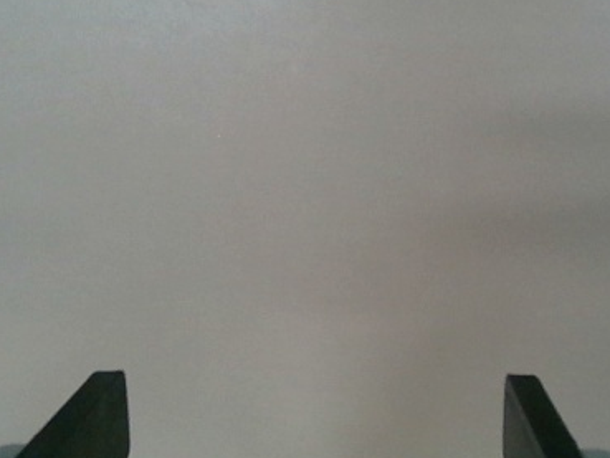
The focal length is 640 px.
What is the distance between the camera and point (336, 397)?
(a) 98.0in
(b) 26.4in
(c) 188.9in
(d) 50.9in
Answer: b
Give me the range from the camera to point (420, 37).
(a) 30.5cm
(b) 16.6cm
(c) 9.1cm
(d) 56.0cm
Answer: d
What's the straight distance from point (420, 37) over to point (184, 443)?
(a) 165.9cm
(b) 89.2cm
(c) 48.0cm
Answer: c
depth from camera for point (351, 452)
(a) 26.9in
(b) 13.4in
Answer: a
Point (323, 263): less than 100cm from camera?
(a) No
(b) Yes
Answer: b
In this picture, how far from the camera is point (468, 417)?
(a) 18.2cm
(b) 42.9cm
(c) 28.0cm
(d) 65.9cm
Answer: d
